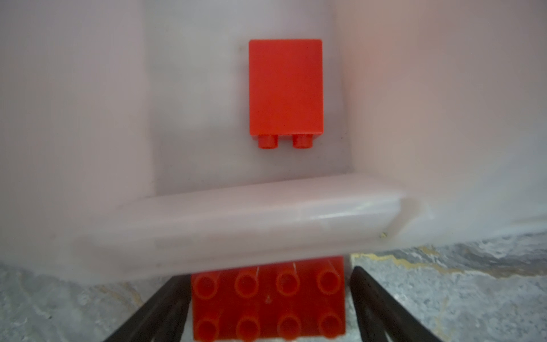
Distance of the surface at (248, 309) from the lens? Answer: approx. 3.1 inches
how far is the surface at (155, 83) from the surface at (453, 268) in real life Answer: approx. 7.0 inches
I need to know which is nearer the camera, the red brick at (268, 302) or the surface at (453, 268). Answer: the red brick at (268, 302)
Estimate the true distance between the surface at (99, 26) and the red brick at (268, 302). Answer: approx. 6.0 inches
